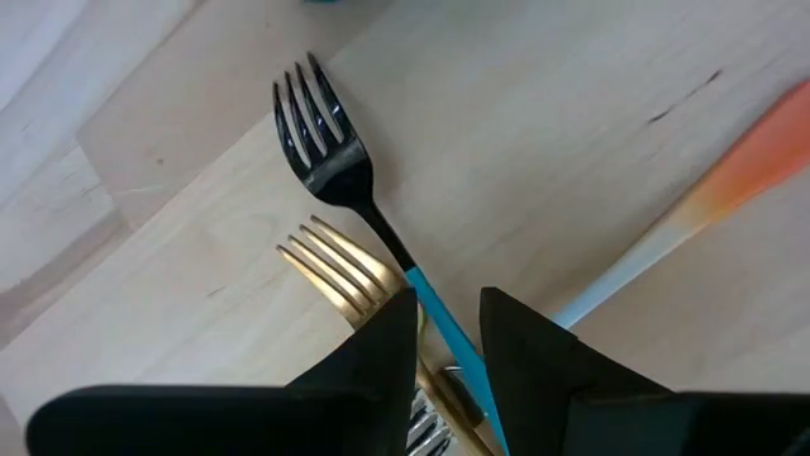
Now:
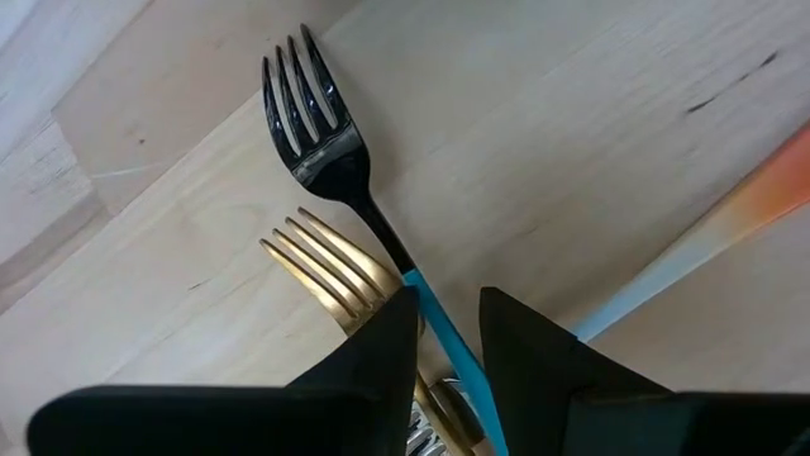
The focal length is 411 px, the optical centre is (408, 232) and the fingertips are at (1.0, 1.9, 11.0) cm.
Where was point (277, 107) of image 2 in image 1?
[288, 126]
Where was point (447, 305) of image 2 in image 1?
[448, 301]
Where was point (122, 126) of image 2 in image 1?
[141, 149]
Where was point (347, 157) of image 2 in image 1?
[352, 168]
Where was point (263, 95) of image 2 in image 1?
[275, 116]
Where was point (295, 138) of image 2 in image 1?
[306, 153]
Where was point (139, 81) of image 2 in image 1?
[159, 107]
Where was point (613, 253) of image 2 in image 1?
[590, 248]
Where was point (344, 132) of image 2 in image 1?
[349, 146]
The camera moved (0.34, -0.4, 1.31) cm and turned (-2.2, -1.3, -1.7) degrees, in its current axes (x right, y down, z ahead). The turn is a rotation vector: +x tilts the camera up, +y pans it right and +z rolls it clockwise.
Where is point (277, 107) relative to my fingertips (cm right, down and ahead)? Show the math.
Match in image 1: (288, 126)
Lens distortion: small
Without the rotation = (288, 126) rotated by (2.2, 1.3, 1.7) degrees = (300, 106)
Disparity in x = 300 − 277 = 23 px
Pixels from centre = 300 − 408 = -108 px
Depth = (focal length × move right − pixels from centre × move ahead) ÷ disparity = (411 × 0.34 − (-108) × 1.31) ÷ 23 = (139.74 − (-141.48)) ÷ 23 = 281.22 ÷ 23 = 12.2 cm
Right of the camera = (x − centre x) × depth ÷ focal length = (277 − 408) × 12.2 ÷ 411 = -3.9 cm
Down from the camera = (y − centre y) × depth ÷ focal length = (107 − 232) × 12.2 ÷ 411 = -3.7 cm
From the fingertips = (right, down, depth) − fingertips = (-3.9, -3.7, 12.2) − (1.0, 1.9, 11.0) = (-4.9, -5.6, 1.2) cm
Between the fingers? no
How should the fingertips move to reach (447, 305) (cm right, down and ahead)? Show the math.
Match in image 1: (448, 301)
Lens distortion: small
Without the rotation = (448, 301) rotated by (2.2, 1.3, 1.7) degrees = (455, 286)
Disparity in y = 286 − 305 = -19 px
Pixels from centre = 286 − 232 = 54 px
Depth = (focal length × move down − pixels from centre × move ahead) ÷ disparity = (411 × (-0.4) − 54 × 1.31) ÷ (-19) = (-164.4 − 70.74) ÷ (-19) = -235.14 ÷ (-19) = 12.4 cm
Right of the camera = (x − centre x) × depth ÷ focal length = (447 − 408) × 12.4 ÷ 411 = 1.2 cm
Down from the camera = (y − centre y) × depth ÷ focal length = (305 − 232) × 12.4 ÷ 411 = 2.2 cm
From the fingertips = (right, down, depth) − fingertips = (1.2, 2.2, 12.4) − (1.0, 1.9, 11.0) = (0.2, 0.3, 1.4) cm
Between the fingers? maybe
